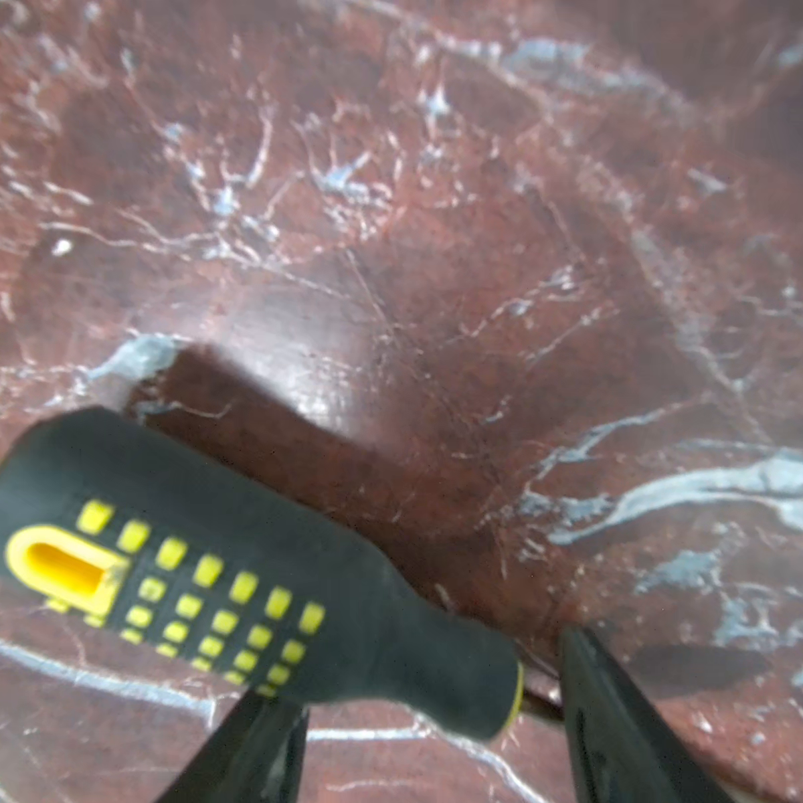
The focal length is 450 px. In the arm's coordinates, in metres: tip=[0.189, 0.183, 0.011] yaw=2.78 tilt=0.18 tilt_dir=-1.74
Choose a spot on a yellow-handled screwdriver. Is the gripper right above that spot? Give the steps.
Yellow-handled screwdriver: pixel (150, 542)
Going straight down, the gripper lands at: (438, 652)
Gap right in the picture ~ -0.042 m
Gap up in the picture ~ 0.038 m
Picture right, in the arm's axes = (cos(yaw), sin(yaw)) = (cos(2.78), sin(2.78)) = (-0.935, 0.354)
Picture up, in the arm's axes = (-sin(yaw), cos(yaw)) = (-0.354, -0.935)
Move = gap right * picture right + gap up * picture up = -0.042 * (-0.935, 0.354) + 0.038 * (-0.354, -0.935) = (0.026, -0.050) m
Target = tip + move = (0.189, 0.183) + (0.026, -0.050) = (0.215, 0.133) m
Distance to move = sqrt(0.026**2 + (-0.050)**2) = 0.056 m
Lined up (within 0.02 m)? 0.056 >= 0.02, so no
